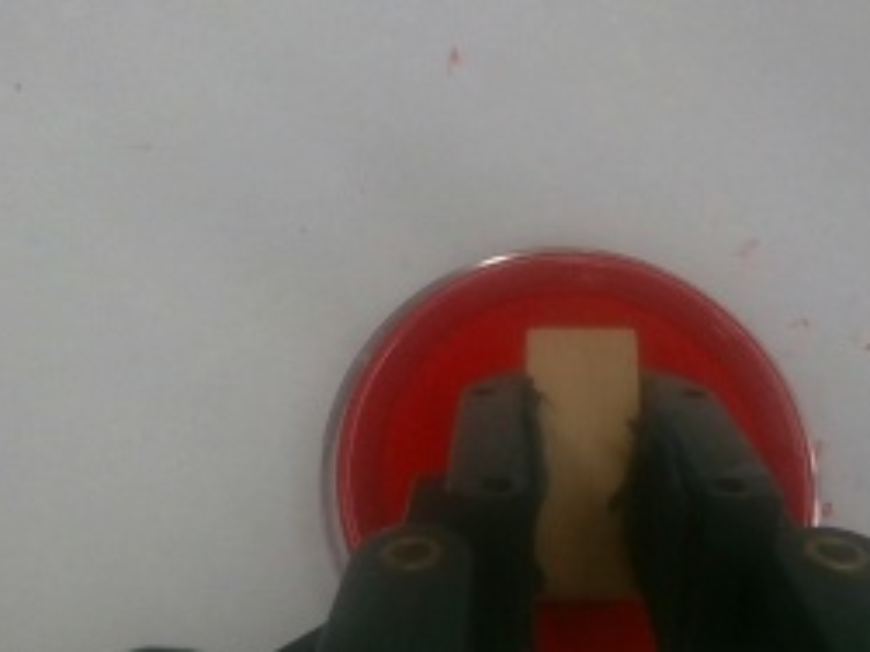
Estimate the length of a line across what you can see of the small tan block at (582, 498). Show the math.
Actual size ~ 3.7 cm
Edges: (582, 331), (582, 598)
Size in pixels = 598 - 331 = 267 px
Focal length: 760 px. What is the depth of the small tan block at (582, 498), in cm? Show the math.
Depth = focal length * actual size / size in pixels = 760 * 3.7 / 267 = 10.5 cm
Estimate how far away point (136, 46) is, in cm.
15.2
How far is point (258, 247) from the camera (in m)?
0.141
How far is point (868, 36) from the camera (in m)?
0.171
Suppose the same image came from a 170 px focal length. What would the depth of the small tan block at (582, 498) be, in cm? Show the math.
Depth = focal length * actual size / size in pixels = 170 * 3.7 / 267 = 2.4 cm
